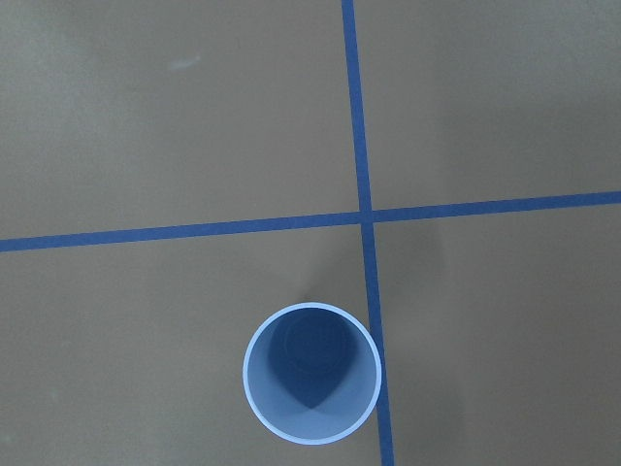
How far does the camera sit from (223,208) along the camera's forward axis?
0.373 m

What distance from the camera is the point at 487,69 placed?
1.231 ft

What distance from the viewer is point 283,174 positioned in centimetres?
37.4

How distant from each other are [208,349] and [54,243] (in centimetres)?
15.5

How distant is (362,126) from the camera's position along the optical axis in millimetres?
374

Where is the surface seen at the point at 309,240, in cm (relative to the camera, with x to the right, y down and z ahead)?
(-0.2, 0.4, 36.9)

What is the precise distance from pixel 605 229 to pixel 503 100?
0.134m

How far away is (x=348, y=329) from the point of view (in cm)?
35.0

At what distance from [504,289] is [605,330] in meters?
0.086

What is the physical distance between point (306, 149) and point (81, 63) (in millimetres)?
207

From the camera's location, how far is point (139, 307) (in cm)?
36.9

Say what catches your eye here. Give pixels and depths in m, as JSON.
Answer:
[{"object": "blue cup", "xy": [310, 385], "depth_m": 0.341}]

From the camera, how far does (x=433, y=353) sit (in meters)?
0.361

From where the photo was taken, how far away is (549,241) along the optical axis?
0.364 metres

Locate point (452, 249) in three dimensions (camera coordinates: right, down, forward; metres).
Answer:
(0.115, 0.011, 0.366)
